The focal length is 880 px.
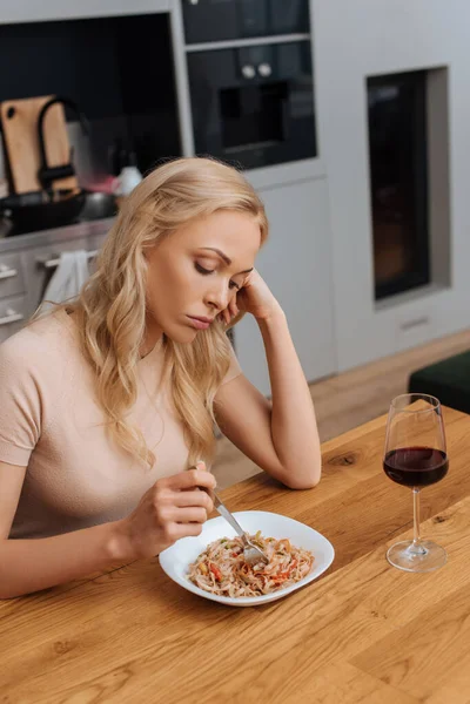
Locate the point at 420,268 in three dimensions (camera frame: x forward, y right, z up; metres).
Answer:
(4.66, 0.98, 0.44)

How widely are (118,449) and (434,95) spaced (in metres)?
3.43

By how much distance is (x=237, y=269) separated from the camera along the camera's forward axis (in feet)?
4.66

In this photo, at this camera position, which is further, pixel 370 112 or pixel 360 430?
pixel 370 112

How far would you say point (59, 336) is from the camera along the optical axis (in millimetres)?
1451

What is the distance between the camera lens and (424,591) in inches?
46.5

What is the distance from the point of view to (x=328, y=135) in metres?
3.87

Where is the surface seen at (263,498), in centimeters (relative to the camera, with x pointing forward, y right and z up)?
(150, 5, -25)

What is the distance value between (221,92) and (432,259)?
1.62 m

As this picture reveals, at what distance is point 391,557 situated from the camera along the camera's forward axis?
1.27m

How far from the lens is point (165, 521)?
1.16m

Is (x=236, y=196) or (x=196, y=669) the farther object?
(x=236, y=196)

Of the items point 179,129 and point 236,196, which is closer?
point 236,196

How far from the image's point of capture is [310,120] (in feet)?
12.4

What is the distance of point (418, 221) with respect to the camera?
4605 mm

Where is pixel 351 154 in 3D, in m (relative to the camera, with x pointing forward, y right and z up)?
(3.97, 0.52, 0.89)

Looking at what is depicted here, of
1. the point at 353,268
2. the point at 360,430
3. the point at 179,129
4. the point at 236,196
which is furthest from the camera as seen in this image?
the point at 353,268

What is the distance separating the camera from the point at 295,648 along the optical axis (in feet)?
3.55

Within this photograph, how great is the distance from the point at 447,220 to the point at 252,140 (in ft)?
4.24

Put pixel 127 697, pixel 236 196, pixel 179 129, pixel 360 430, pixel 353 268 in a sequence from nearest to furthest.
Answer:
pixel 127 697
pixel 236 196
pixel 360 430
pixel 179 129
pixel 353 268

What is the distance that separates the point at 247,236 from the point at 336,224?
2636 mm

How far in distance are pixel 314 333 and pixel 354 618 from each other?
2.93m

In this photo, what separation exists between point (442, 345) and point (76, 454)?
11.0ft
